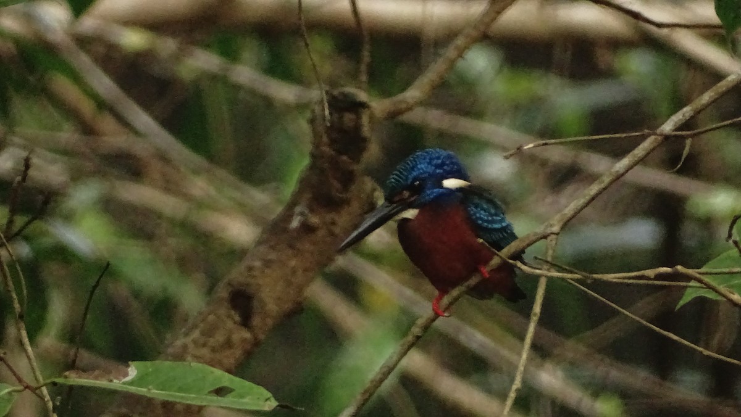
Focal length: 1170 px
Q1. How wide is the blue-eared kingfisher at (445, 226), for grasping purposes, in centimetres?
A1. 5.3 cm.

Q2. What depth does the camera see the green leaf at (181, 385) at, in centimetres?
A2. 45.6 cm.

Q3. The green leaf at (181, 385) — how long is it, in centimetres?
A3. 8.8 cm.

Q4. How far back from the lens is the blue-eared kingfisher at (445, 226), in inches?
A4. 24.0 in.

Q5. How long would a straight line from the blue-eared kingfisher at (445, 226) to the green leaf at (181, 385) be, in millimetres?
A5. 200 mm.

